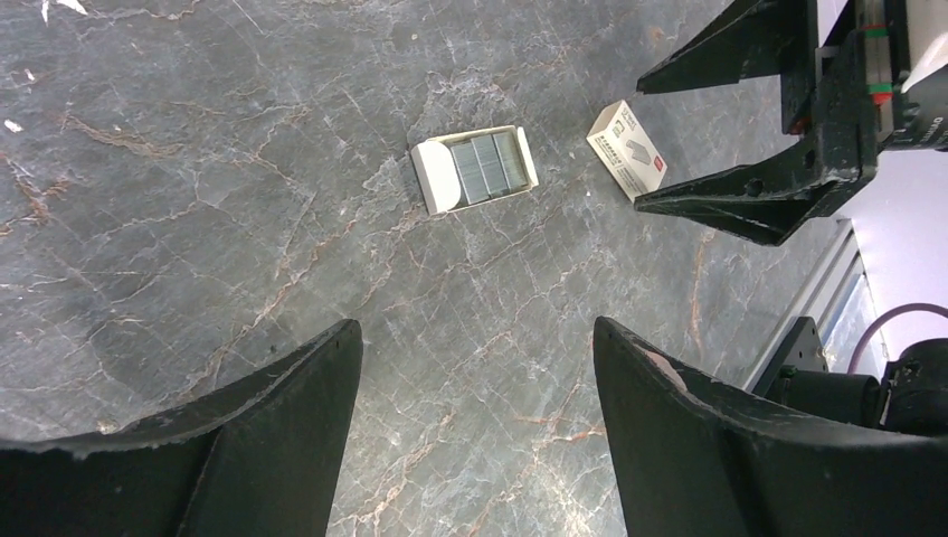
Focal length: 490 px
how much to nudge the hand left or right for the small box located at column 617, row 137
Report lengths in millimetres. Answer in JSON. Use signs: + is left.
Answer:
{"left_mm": -82}
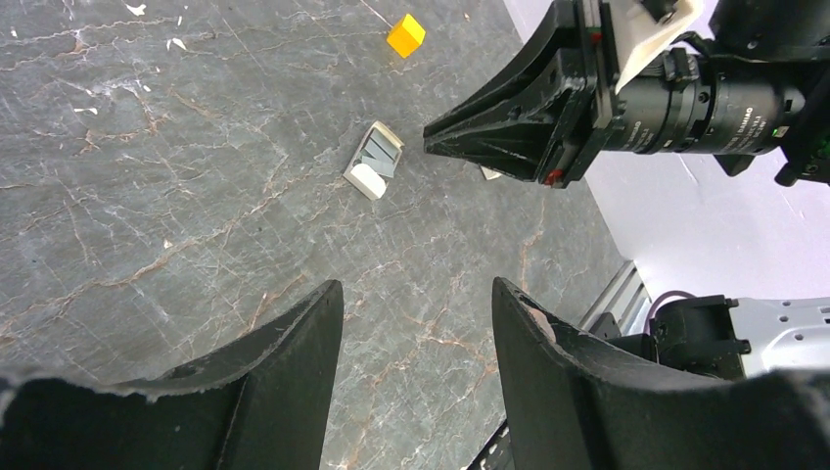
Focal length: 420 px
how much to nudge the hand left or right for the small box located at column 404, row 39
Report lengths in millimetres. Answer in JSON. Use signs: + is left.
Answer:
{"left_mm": 12}
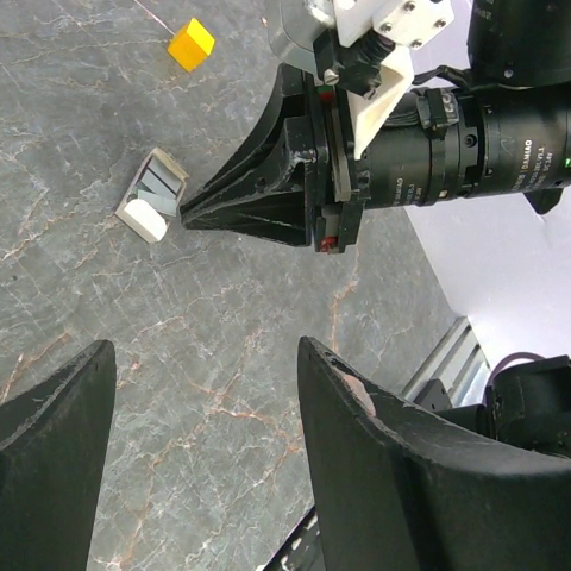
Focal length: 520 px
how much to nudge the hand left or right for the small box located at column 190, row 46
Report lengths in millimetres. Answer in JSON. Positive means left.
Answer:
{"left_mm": 12}
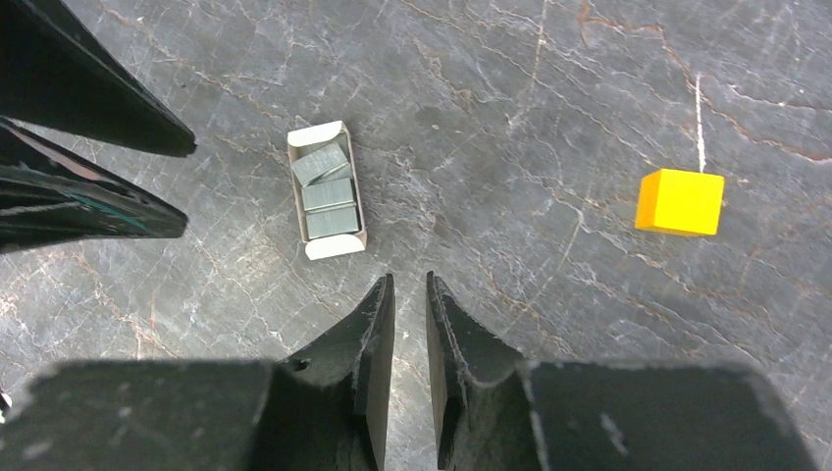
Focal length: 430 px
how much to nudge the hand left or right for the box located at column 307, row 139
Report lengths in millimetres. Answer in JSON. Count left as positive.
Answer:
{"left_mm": 52}
